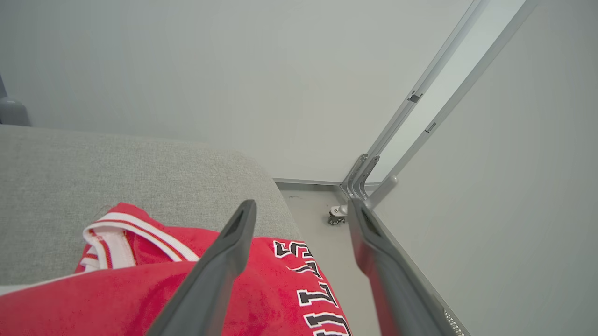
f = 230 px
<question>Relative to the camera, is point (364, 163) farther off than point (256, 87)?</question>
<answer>Yes.</answer>
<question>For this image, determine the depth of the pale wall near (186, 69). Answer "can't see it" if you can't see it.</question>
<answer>Somewhere near 49.8 centimetres.</answer>
